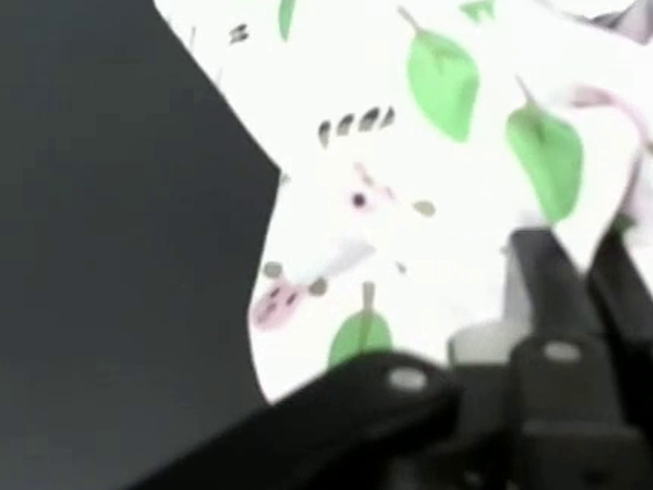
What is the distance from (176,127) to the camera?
0.39 metres

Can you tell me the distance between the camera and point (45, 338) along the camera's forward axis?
423 millimetres

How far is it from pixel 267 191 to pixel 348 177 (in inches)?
8.43

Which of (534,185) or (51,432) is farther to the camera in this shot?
(51,432)

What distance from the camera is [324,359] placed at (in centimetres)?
19.1

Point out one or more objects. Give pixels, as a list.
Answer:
- towel (380, 69)

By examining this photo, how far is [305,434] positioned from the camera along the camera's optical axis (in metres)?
0.11

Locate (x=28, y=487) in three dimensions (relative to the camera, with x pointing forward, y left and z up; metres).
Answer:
(0.452, 0.117, -0.095)

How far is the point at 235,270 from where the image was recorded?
0.41 metres

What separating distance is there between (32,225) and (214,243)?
0.07 metres

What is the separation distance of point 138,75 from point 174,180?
0.04m

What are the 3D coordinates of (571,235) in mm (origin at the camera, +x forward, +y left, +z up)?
(157, -35, 1)

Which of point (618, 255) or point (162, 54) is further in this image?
point (162, 54)

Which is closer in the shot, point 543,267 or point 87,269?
point 543,267

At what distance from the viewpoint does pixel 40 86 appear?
0.38m

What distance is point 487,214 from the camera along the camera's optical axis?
16.4cm

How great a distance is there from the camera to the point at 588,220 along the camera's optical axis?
0.16 metres
